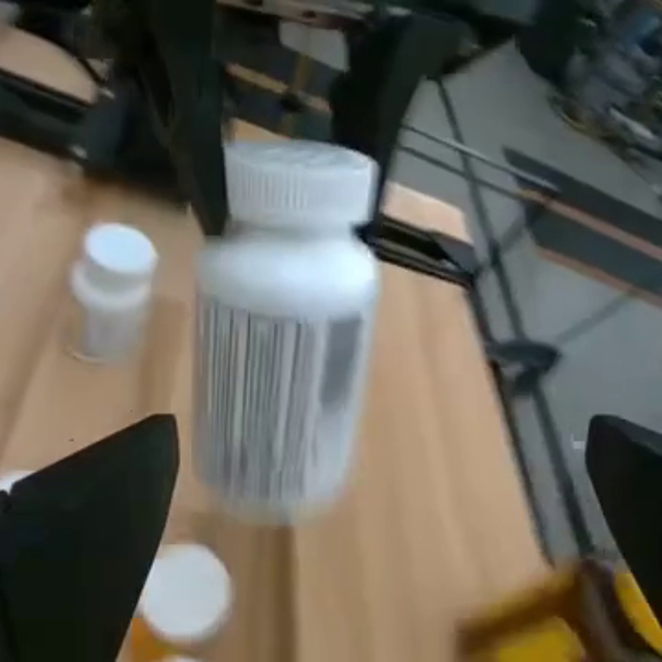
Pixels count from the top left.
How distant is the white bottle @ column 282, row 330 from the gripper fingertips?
8.9 cm in a straight line.

